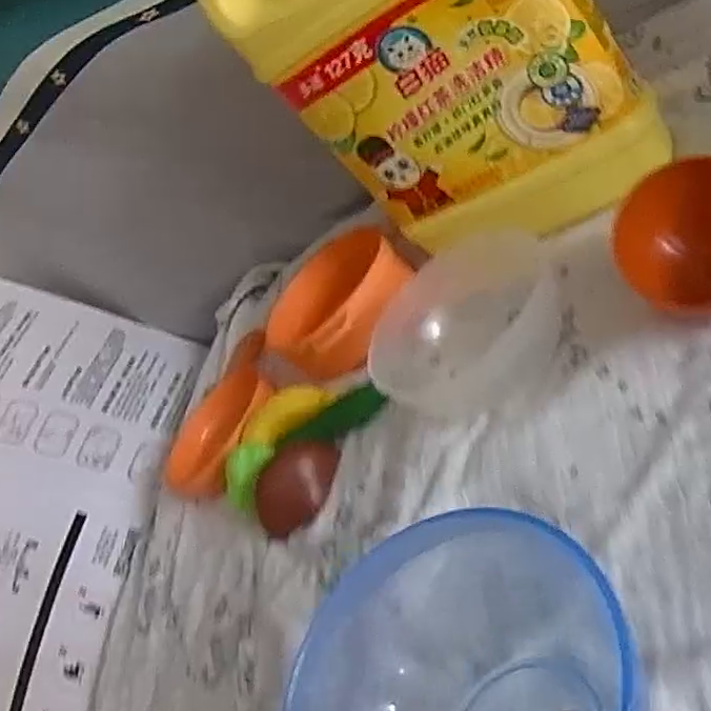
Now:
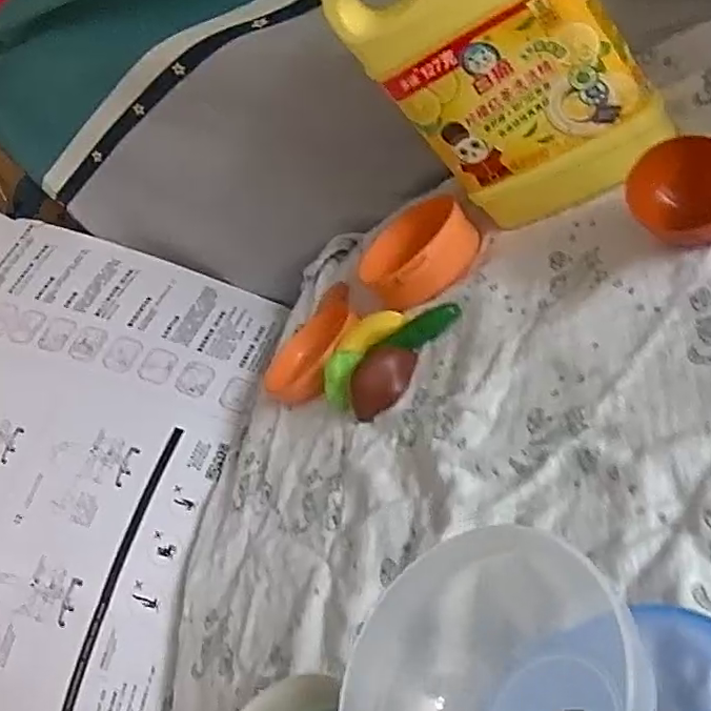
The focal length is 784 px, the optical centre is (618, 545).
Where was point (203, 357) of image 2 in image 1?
[108, 418]
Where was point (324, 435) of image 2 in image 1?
[233, 552]
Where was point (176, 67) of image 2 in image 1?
[56, 76]
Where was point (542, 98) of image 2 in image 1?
[491, 99]
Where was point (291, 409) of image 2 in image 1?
[198, 505]
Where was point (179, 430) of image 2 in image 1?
[81, 516]
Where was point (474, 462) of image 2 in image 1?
hidden
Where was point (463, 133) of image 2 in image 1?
[386, 149]
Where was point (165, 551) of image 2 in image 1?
[72, 672]
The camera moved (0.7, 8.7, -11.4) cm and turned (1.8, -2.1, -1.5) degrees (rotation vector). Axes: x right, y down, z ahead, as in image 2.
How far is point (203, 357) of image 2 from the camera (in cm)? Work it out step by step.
Match in image 1: (108, 418)
Lens distortion: too large to triangulate
Estimated depth ≈ 68.6 cm
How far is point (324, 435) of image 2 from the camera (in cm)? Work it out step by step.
Match in image 1: (233, 552)
Lens distortion: too large to triangulate
Estimated depth ≈ 51.5 cm
